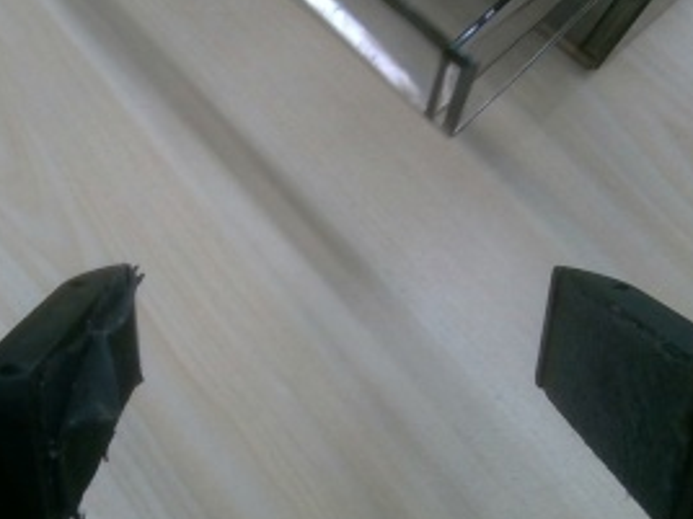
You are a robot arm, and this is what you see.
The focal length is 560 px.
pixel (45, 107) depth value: 195 millimetres.
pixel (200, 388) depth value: 172 millimetres.
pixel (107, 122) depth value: 194 millimetres.
